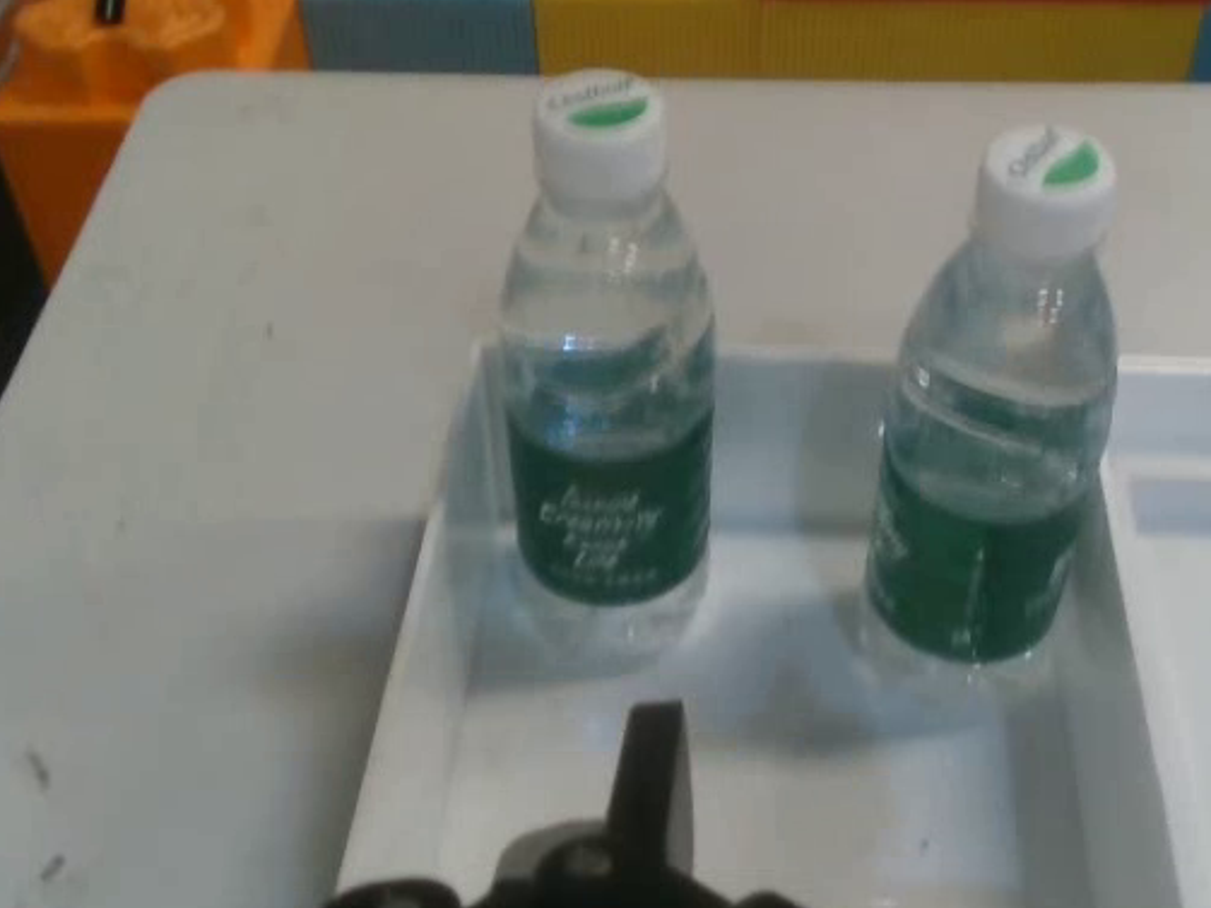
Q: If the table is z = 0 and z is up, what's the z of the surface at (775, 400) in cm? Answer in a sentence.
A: Its height is 5.9 cm.
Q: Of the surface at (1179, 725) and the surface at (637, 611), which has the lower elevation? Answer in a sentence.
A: It's the surface at (637, 611).
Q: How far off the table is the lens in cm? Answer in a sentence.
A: The camera is at 37.8 cm.
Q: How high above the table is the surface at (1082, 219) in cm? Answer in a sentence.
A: It's 18.2 cm up.
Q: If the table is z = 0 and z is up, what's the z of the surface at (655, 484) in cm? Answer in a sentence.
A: Its height is 8.4 cm.
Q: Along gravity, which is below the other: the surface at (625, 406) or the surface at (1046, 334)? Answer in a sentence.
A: The surface at (625, 406) is lower.
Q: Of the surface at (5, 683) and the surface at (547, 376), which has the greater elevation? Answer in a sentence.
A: It's the surface at (547, 376).
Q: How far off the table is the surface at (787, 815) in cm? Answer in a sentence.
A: It's 0.0 cm up.
